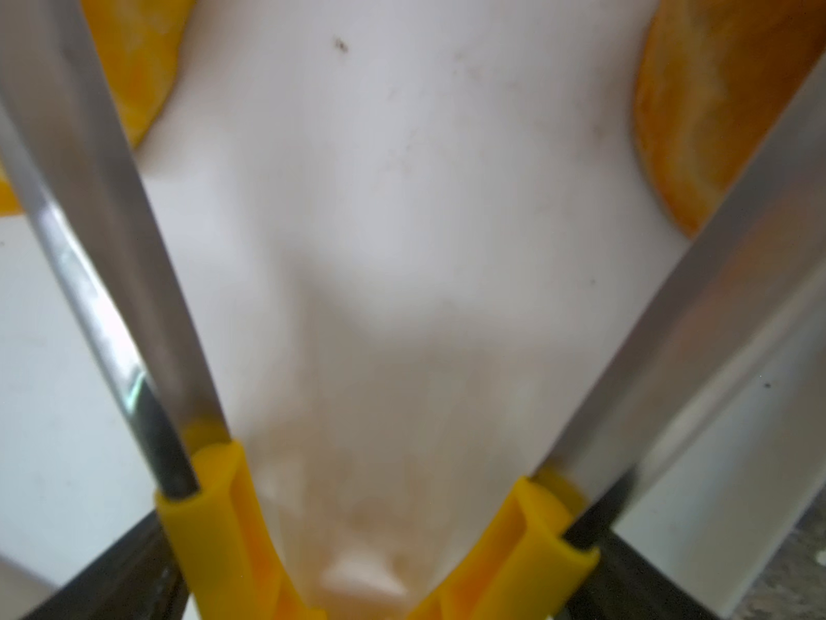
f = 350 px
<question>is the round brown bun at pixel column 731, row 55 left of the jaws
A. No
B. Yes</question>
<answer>A.</answer>
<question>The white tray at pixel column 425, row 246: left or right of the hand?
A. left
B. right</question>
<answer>B.</answer>
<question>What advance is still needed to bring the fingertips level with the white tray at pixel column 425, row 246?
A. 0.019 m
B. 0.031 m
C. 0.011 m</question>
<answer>B.</answer>
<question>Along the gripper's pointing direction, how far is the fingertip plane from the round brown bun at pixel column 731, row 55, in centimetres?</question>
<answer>1.8 cm</answer>
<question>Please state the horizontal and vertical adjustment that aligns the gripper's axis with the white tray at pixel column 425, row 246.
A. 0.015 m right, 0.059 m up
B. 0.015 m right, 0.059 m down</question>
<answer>A.</answer>
